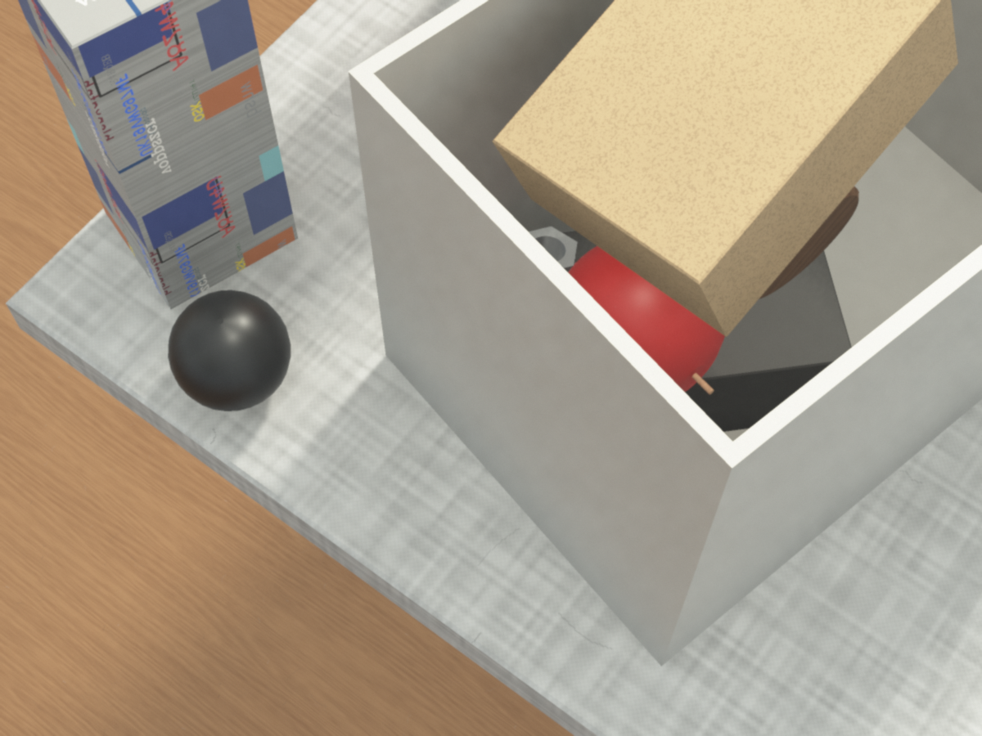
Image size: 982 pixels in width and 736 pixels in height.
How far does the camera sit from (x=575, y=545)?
66.8 centimetres

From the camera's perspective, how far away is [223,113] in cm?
65.8

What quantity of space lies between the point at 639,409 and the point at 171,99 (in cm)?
25.2

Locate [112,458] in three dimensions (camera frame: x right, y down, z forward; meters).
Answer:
(-0.384, 0.092, 1.542)

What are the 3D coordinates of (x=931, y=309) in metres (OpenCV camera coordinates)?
(0.146, -0.019, 0.503)

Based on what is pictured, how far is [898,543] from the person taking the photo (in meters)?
0.698

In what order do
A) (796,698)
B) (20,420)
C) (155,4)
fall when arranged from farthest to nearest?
(20,420) > (796,698) > (155,4)

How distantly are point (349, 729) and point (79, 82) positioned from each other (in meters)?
0.930

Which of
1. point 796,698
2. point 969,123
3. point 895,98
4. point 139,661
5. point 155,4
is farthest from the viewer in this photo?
point 139,661

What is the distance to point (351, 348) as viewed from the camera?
744 millimetres

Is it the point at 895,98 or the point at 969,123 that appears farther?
the point at 969,123

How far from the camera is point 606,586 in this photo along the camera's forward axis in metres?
0.667

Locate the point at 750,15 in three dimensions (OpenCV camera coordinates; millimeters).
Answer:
(93, -126, 543)

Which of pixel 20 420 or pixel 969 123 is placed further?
pixel 20 420

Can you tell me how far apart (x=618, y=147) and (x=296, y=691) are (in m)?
0.997

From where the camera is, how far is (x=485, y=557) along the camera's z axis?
694 millimetres

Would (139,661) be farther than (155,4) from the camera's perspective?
Yes

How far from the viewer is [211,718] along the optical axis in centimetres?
142.1

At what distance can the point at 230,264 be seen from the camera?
2.471 ft

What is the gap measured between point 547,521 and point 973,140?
29.4 centimetres

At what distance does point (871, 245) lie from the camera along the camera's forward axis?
767mm

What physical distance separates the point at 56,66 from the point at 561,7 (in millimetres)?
216

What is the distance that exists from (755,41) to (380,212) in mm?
166
